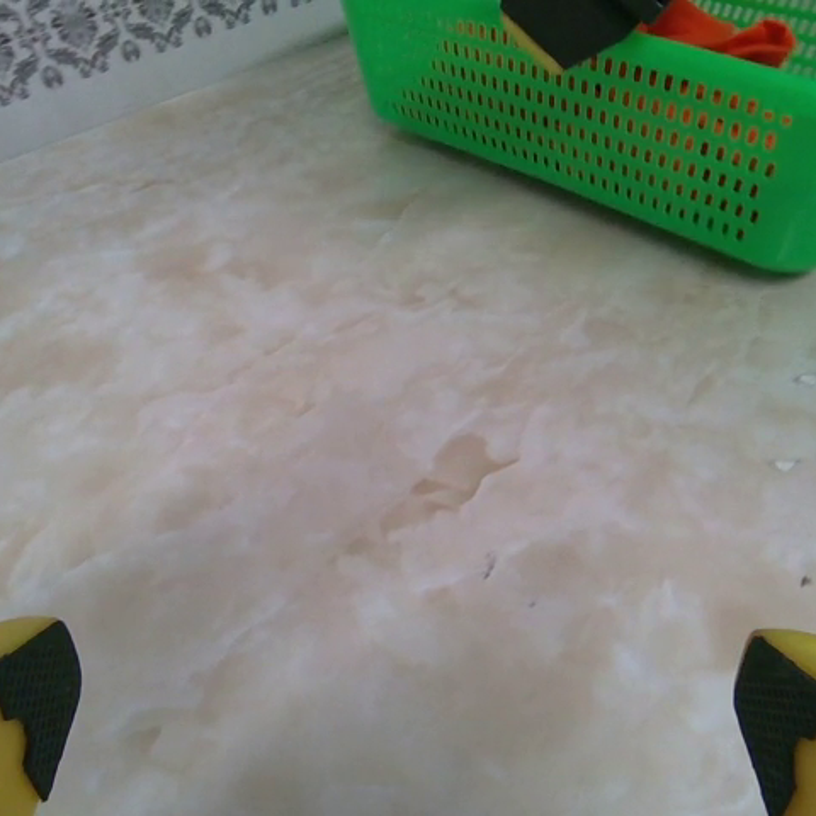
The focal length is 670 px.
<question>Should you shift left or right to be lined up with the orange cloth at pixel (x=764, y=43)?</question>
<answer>Right.</answer>
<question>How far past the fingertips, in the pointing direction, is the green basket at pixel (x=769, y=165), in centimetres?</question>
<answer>22.3 centimetres.</answer>
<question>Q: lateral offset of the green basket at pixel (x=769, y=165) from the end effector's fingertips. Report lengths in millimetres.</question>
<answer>Right: 150 millimetres.</answer>
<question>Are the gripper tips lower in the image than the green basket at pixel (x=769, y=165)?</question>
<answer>Yes.</answer>
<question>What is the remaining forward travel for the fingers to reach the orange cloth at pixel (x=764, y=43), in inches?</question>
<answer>9.5 inches.</answer>
